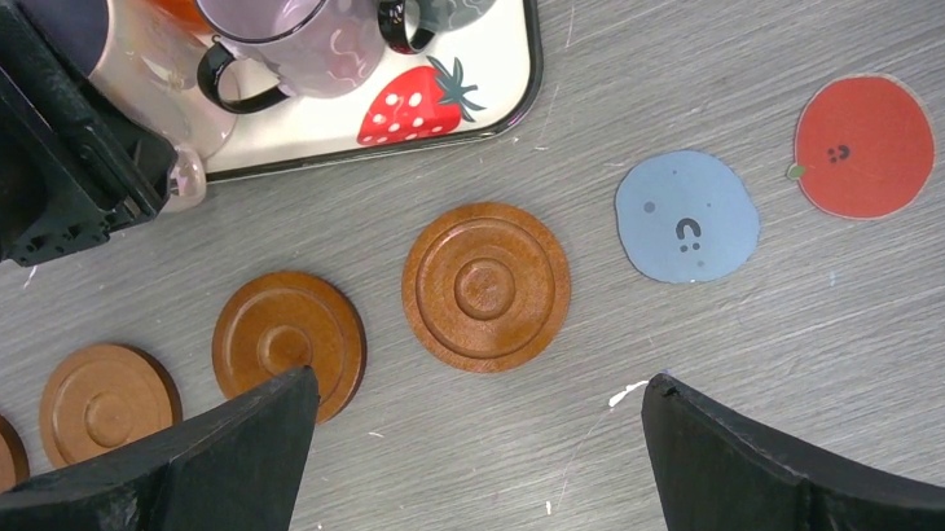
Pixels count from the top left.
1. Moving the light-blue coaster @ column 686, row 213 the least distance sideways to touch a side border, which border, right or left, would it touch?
right
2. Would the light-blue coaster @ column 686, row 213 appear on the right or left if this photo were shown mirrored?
left
